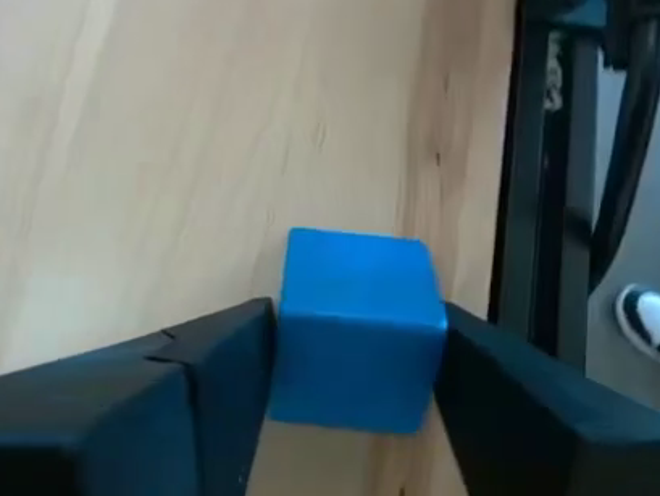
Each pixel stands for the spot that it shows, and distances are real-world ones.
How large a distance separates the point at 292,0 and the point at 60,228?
0.212ft

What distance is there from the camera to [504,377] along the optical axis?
0.239 ft

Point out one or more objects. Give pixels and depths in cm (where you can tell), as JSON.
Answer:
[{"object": "black frame rail", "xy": [533, 154]}, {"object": "small blue cube", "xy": [359, 327], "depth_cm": 8.4}]

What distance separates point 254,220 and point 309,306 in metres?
0.024

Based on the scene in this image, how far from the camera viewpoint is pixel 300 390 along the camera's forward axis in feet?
0.290

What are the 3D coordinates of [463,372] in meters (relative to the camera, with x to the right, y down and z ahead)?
(0.021, 0.019, 0.084)

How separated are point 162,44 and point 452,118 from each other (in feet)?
0.198

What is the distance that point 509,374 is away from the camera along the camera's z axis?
7.2 cm

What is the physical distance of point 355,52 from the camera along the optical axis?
0.345 ft

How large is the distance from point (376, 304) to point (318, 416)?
22mm

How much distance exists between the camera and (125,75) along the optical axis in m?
0.102

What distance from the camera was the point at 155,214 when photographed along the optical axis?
98 millimetres

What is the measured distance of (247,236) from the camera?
0.099 meters

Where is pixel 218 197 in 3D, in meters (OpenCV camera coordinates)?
(-0.022, -0.010, 0.100)

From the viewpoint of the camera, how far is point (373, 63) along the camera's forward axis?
0.345ft
